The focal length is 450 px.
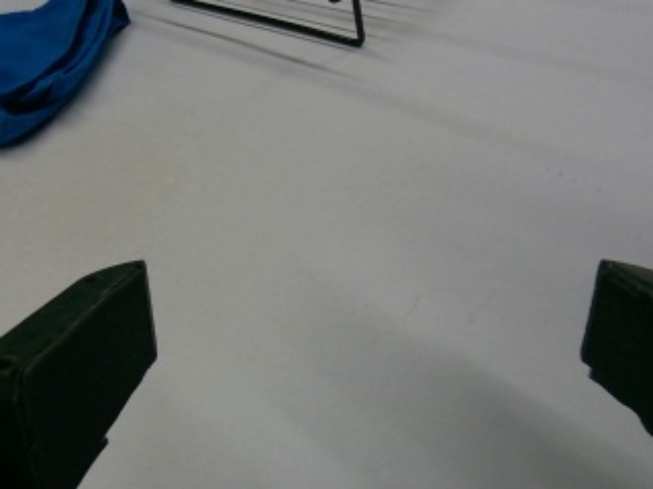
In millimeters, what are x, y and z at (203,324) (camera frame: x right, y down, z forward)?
(-46, 30, 164)

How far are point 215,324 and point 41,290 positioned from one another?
3.42 inches

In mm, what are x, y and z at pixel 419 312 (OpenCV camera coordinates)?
(32, 23, 151)

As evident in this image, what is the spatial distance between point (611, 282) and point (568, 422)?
0.062m

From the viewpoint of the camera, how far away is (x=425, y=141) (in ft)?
0.660

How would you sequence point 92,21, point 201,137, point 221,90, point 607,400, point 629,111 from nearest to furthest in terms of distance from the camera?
point 607,400 → point 629,111 → point 201,137 → point 221,90 → point 92,21

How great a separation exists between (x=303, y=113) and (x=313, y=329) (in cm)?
12.5

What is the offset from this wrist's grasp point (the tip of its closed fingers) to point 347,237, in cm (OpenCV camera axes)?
(0.0, -0.9, 6.4)

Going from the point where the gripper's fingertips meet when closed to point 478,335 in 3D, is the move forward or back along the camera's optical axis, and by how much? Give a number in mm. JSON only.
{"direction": "forward", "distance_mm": 30}

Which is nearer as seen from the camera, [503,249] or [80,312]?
[80,312]

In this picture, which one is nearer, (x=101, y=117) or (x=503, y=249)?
(x=503, y=249)

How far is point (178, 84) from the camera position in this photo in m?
0.274

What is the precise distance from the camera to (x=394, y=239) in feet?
0.561

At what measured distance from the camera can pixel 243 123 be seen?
235mm

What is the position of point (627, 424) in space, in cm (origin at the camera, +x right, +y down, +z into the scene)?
(8.1, 4.9, 11.9)

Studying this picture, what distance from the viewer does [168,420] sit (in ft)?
0.473

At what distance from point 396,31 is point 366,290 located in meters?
0.178

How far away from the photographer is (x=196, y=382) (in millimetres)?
151

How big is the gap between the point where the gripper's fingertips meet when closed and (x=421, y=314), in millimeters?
48

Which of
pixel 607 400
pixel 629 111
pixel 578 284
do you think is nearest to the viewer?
pixel 607 400

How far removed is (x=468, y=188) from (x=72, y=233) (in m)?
0.181

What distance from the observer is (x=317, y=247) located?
176mm

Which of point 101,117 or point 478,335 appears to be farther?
point 101,117

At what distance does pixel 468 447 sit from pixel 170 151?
0.639 ft

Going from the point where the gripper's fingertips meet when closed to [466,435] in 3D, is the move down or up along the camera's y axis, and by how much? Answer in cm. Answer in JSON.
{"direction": "down", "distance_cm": 4.8}

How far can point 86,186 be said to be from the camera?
0.751 feet

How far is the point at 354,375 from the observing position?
0.142 metres
